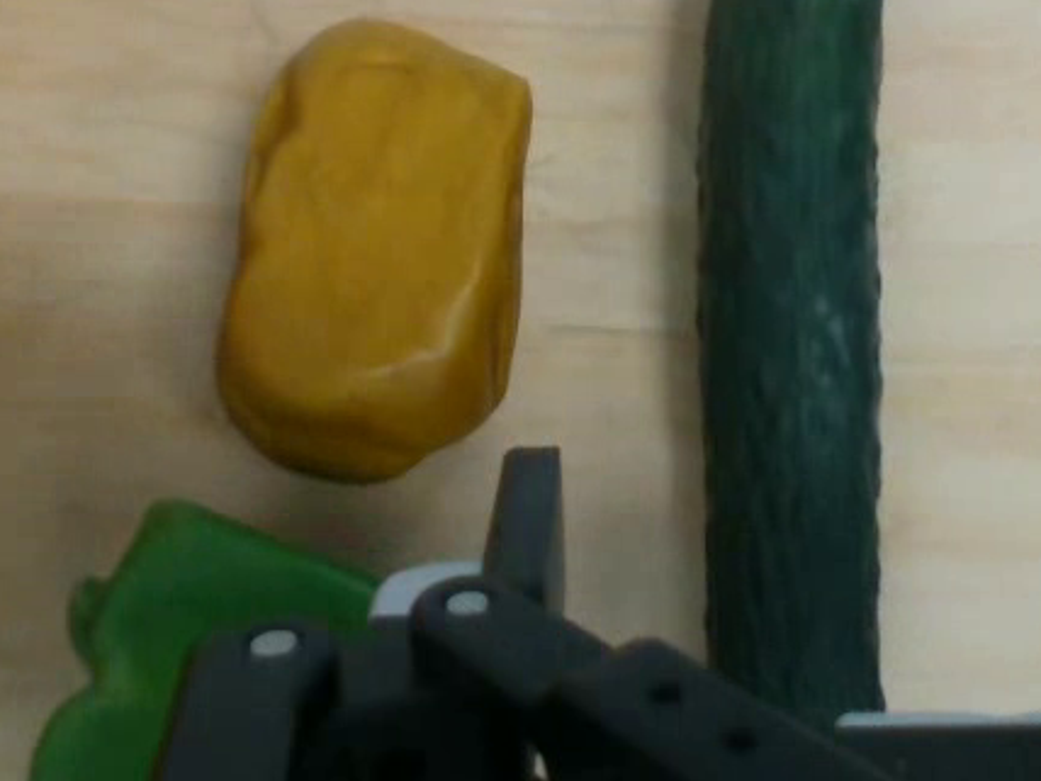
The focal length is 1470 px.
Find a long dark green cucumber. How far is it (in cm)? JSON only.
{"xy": [794, 40], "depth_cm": 30.4}
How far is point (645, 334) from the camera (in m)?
0.322
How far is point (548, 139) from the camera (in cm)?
33.2
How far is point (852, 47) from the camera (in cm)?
30.7
